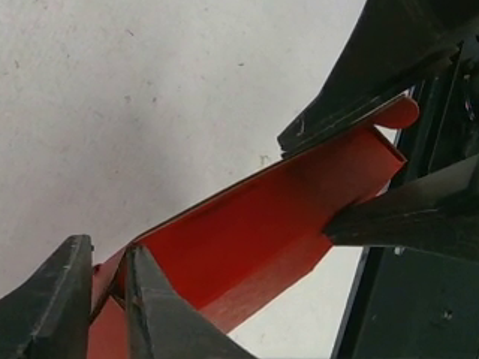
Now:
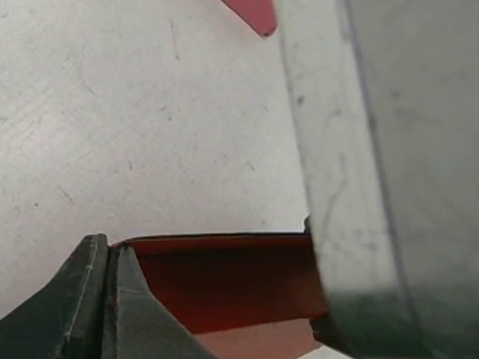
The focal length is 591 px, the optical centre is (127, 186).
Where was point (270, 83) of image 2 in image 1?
out of view
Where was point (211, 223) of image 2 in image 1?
[101, 97]
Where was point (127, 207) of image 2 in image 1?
[22, 103]
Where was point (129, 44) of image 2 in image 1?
out of view
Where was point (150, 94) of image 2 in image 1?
out of view
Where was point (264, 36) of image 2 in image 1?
out of view
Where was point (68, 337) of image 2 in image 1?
on the gripper
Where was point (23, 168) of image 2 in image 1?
out of view
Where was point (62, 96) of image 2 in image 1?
out of view
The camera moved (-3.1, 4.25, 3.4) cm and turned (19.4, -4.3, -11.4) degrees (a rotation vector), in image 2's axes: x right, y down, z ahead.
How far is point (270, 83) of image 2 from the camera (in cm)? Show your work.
Match in image 1: out of view, so can't triangulate
Depth by eye ≈ 33.2 cm
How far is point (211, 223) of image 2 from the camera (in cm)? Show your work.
Match in image 1: (101, 97)
Lens distortion: small
Corrected for the turn = (101, 97) rotated by (-19.4, 4.3, 11.4) degrees = (144, 299)
Disparity in y = 299 − 223 = 76 px
Pixels from centre = 299 − 186 = 113 px
Depth = (focal length × move down − pixels from centre × move ahead) ÷ disparity = (591 × 4.25 − 113 × 3.4) ÷ 76 = (2511.75 − 384.2) ÷ 76 = 2127.55 ÷ 76 = 28.0 cm
